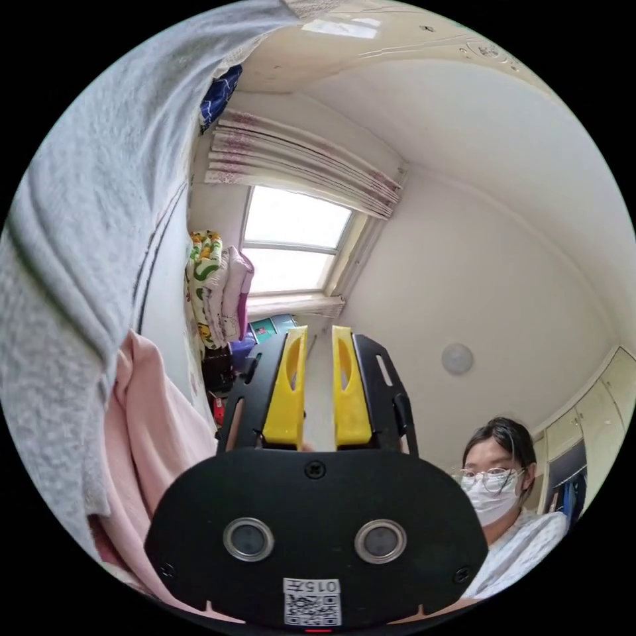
Question: Compute the depth of the spot at pixel (401,252) in camera coordinates.
Answer: 3.20 m.

Question: need distance the spot at pixel (224,214) to the spot at pixel (211,393)
Answer: 2.59 m.

Question: how far the spot at pixel (457,367) from the spot at pixel (483,300)
Answer: 1.19 m.

Question: What's the distance from my viewpoint to the spot at pixel (217,399)?
Answer: 2.52 m.

Question: How far apart, point to point, are the spot at pixel (217,399) and the spot at pixel (401,252)?
Answer: 4.10 m.

